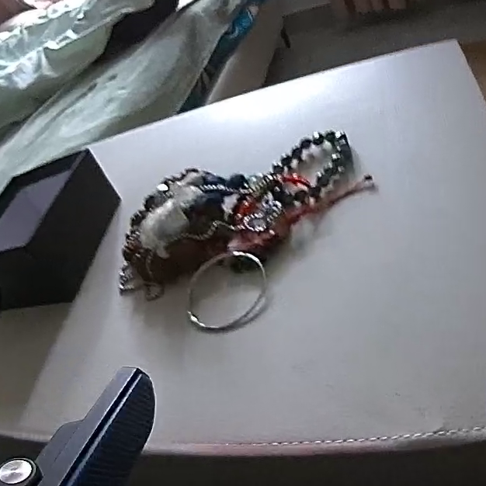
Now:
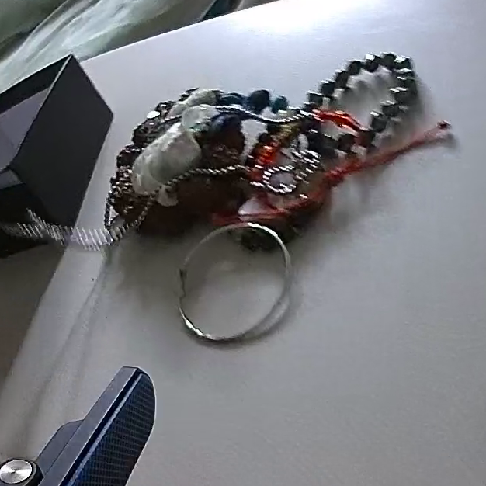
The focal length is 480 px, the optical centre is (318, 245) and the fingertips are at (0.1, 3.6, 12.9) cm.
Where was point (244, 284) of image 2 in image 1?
[233, 292]
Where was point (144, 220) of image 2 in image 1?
[149, 265]
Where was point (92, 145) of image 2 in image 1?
[102, 220]
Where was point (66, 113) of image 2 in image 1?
[81, 194]
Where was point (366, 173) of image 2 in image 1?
[315, 214]
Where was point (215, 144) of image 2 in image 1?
[200, 215]
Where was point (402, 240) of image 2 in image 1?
[343, 256]
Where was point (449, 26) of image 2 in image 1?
[375, 108]
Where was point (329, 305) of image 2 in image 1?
[293, 296]
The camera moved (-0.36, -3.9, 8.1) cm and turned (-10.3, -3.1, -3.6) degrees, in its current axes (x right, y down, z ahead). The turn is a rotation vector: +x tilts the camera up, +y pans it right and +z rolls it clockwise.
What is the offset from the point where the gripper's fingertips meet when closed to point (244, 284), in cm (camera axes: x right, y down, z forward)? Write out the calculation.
Match in image 1: (233, 292)
Lens distortion: small
Without the rotation = (233, 292) rotated by (10.3, 3.1, 3.6) degrees = (260, 201)
Disparity in y = 201 - 284 = -83 px
Pixels from centre = 201 - 245 = -44 px
Depth = (focal length * move down - pixels from centre * move ahead) / disparity = (480 * (-3.9) - (-44) * 8.1) / (-83) = (-1872 - (-356.4)) / (-83) = -1515.6 / (-83) = 18.3 cm
Right of the camera = (x - centre x) * depth / focal length = (244 - 318) * 18.3 / 480 = -2.8 cm
Down from the camera = (y - centre y) * depth / focal length = (284 - 245) * 18.3 / 480 = 1.5 cm
Offset = (right, down, depth) - fingertips = (-2.8, 1.5, 18.3) - (0.1, 3.6, 12.9) = (-2.9, -2.1, 5.4) cm
Would closing now pinch that exact spot? no
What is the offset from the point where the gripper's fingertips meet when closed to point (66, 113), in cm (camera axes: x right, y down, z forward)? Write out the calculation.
Match in image 1: (81, 194)
Lens distortion: too large to triangulate
Estimated depth ~ 25.7 cm
Right of the camera ~ -15.5 cm
Down from the camera ~ -8.1 cm
Offset = (right, down, depth) - fingertips = (-15.5, -8.1, 25.7) - (0.1, 3.6, 12.9) = (-15.6, -11.7, 12.8) cm
Would closing now pinch that exact spot? no
